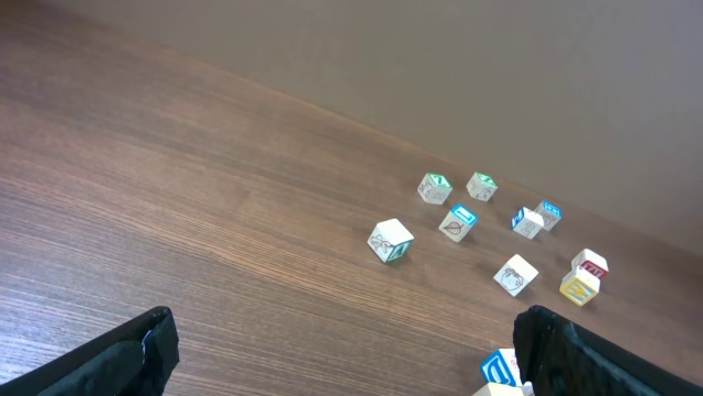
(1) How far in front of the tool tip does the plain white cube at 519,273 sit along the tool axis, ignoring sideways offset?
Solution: 24.4 centimetres
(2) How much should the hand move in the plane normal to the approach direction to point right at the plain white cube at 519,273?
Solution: Right: 18.3 centimetres / down: 17.3 centimetres
